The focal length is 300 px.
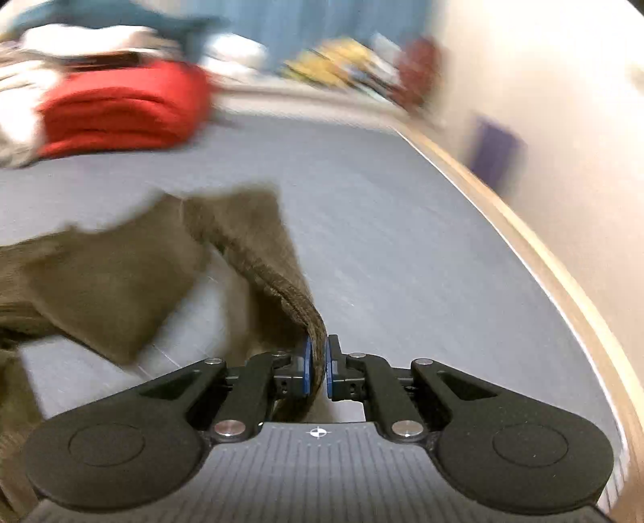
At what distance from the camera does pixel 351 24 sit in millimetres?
1347

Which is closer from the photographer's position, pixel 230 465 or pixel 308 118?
pixel 230 465

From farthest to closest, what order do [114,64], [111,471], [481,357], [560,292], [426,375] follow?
1. [114,64]
2. [560,292]
3. [481,357]
4. [426,375]
5. [111,471]

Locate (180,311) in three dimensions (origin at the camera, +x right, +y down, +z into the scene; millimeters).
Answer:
(-167, 45, 326)

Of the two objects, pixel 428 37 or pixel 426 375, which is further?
pixel 428 37

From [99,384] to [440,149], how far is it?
46.37 inches

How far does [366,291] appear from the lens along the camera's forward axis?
0.407 meters

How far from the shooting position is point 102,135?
26.03 inches

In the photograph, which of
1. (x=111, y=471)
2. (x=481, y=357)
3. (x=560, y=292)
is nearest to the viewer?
(x=111, y=471)

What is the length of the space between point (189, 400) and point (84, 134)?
103.1 centimetres

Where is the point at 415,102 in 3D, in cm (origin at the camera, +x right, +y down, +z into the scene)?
(42.0, -77.0, 114.6)

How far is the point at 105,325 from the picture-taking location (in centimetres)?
25.9

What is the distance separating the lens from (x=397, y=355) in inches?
12.96

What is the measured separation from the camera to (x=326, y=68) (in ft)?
3.919

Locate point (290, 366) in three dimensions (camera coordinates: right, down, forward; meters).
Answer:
(-0.010, 0.030, 0.094)

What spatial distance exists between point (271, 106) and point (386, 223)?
947mm

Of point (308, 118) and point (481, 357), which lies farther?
point (308, 118)

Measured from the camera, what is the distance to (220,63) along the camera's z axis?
3.373 feet

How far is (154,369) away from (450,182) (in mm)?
899

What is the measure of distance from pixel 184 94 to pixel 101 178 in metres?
0.345

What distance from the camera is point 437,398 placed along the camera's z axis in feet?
0.230

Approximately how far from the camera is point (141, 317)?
0.283 m

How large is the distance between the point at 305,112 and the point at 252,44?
0.426 meters
